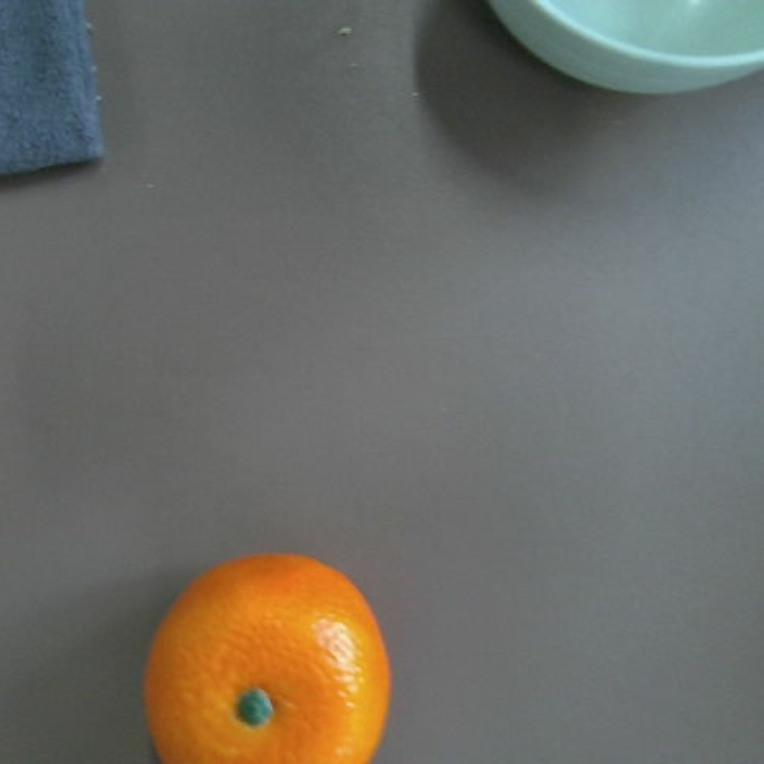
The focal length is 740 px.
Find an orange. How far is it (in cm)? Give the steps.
Pixel: (266, 667)
Edges: (148, 658), (387, 658)
Apparent size = 387 - 148 = 239 px
Physical size ~ 6.9 cm
Depth = focal length * physical size / apparent size = 740 * 6.9 / 239 = 21.4 cm
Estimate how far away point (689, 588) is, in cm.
24.9
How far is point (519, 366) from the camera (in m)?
0.259
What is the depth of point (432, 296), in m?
0.263
